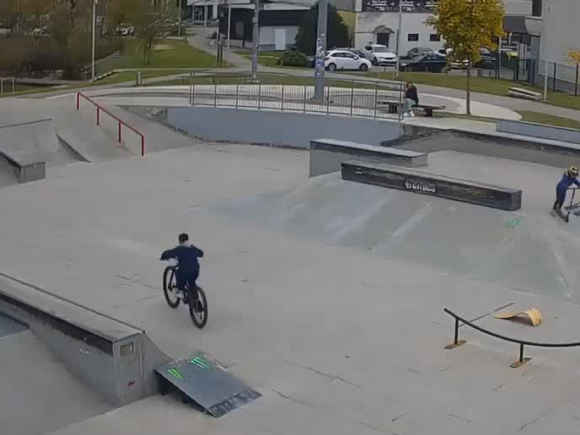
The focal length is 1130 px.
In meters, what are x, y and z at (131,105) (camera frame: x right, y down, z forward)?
(-5.02, -3.59, 38.22)

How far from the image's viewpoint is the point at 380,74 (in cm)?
5331

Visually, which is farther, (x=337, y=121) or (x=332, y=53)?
(x=332, y=53)

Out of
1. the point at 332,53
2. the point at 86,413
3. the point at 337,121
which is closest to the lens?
the point at 86,413

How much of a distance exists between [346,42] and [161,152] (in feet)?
155

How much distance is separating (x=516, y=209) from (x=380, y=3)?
5519 cm

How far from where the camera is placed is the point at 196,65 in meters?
59.1

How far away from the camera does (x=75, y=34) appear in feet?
185

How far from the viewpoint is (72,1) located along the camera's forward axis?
60452 mm

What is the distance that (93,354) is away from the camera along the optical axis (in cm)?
1494

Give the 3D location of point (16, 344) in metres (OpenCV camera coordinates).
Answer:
(-3.57, 1.70, 15.58)

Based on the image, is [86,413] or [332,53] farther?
[332,53]

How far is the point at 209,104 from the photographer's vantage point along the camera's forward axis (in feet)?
125

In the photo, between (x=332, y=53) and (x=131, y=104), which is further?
(x=332, y=53)

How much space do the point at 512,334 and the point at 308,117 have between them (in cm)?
1850

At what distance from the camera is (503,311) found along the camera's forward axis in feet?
59.7

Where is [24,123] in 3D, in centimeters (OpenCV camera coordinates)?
(-728, -257, 3325)

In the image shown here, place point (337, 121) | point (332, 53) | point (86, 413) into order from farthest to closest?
point (332, 53) → point (337, 121) → point (86, 413)

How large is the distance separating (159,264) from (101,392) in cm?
685

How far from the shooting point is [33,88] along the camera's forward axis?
51619mm

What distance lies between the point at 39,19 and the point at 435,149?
101 ft

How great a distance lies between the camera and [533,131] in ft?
98.2

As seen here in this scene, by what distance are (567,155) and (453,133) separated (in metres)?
4.30
